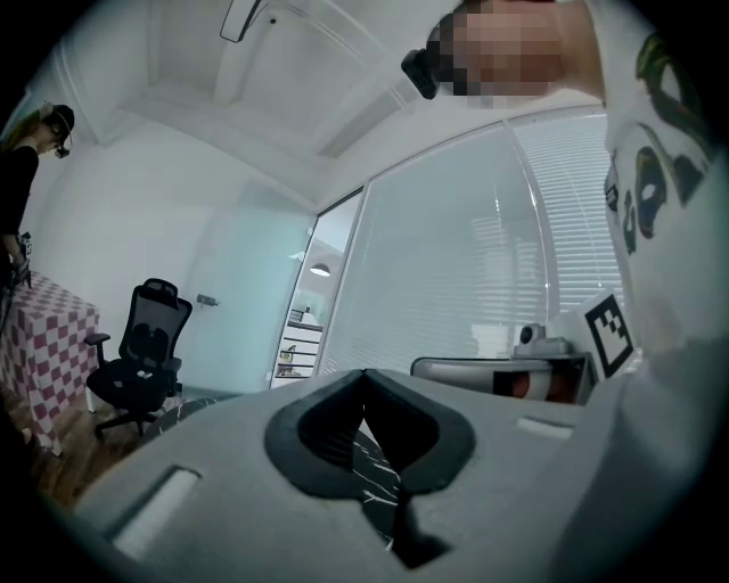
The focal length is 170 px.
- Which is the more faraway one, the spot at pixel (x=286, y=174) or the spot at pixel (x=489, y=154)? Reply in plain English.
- The spot at pixel (x=286, y=174), I'd say.
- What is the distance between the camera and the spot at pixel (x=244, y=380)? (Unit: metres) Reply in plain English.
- I'd say 1.49 metres.
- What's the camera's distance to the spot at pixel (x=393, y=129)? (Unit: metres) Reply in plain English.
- Its depth is about 1.47 metres.
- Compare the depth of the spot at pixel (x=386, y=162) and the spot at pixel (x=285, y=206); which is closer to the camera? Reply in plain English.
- Closer: the spot at pixel (x=386, y=162)
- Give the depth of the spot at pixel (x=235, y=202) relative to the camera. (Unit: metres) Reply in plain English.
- I'd estimate 1.46 metres.
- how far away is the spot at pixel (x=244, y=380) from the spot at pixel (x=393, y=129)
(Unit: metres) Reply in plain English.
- They're about 3.16 metres apart.
